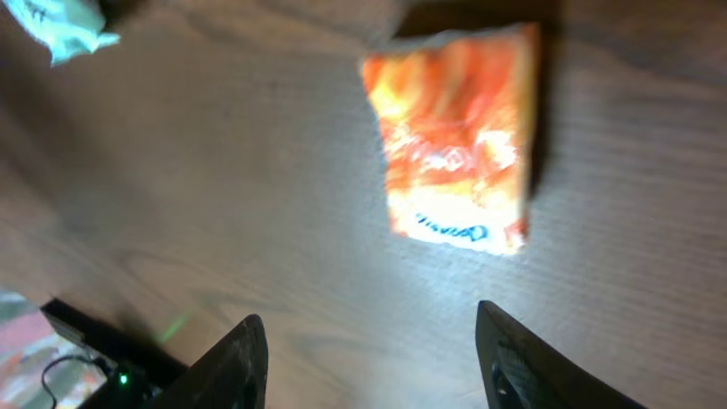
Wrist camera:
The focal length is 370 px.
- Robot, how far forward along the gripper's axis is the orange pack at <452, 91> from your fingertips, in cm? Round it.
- 4 cm
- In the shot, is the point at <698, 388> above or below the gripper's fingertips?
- below
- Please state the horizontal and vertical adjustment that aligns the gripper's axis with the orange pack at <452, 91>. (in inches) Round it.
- 1 in right and 2 in up
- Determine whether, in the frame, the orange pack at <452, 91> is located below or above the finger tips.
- above
